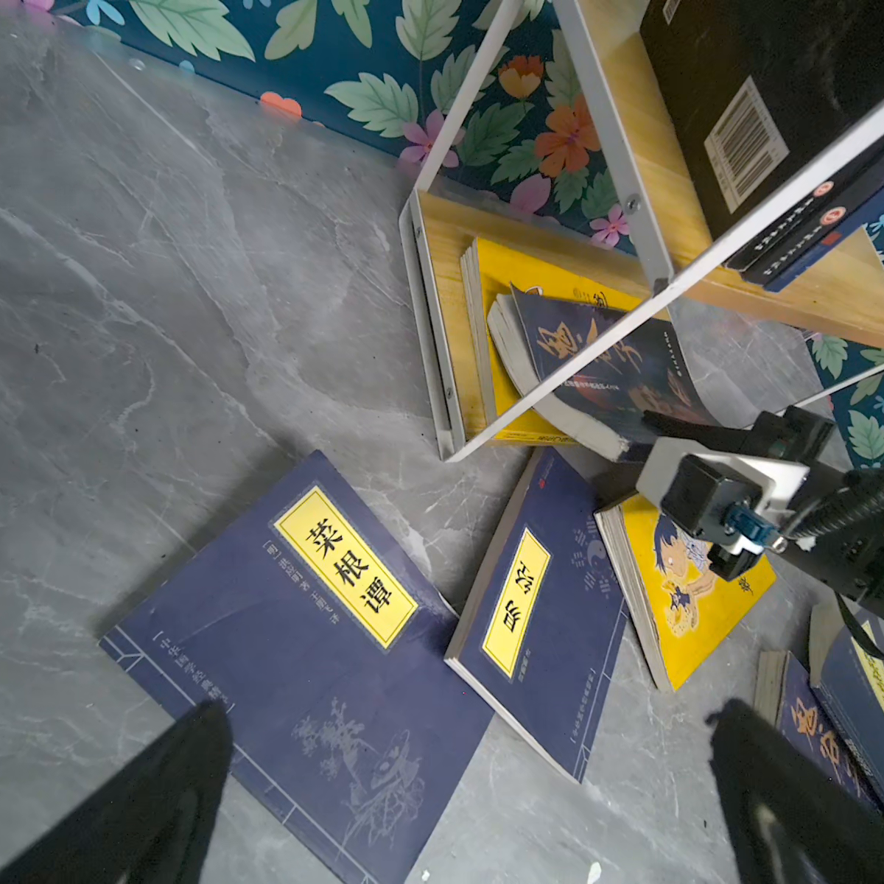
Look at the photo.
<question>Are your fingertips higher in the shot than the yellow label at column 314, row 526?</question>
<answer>No.</answer>
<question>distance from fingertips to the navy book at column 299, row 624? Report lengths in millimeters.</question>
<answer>About 193 millimeters straight-line.</answer>
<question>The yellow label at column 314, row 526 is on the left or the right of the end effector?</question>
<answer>Pretty sure it's left.</answer>
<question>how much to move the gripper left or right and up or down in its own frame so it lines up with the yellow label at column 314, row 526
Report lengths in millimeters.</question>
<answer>Move the gripper 87 millimeters to the left and 73 millimeters down.</answer>
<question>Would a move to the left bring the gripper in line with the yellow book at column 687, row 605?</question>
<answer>no</answer>
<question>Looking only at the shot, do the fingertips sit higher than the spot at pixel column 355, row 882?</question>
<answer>Yes.</answer>
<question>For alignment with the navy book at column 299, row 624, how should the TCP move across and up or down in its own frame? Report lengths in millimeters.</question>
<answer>Aligning the claw with the navy book at column 299, row 624 in the gripper's frame takes 90 millimeters to the left and 107 millimeters down.</answer>
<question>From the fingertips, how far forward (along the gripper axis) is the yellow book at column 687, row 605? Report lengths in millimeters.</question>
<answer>The yellow book at column 687, row 605 is 254 millimeters ahead.</answer>
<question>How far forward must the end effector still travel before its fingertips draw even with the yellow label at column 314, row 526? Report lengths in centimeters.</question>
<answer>The yellow label at column 314, row 526: 16.8 centimeters.</answer>
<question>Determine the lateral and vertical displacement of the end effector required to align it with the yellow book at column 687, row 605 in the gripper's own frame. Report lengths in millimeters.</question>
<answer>Aligning the claw with the yellow book at column 687, row 605 in the gripper's own frame takes 184 millimeters to the right and 212 millimeters down.</answer>
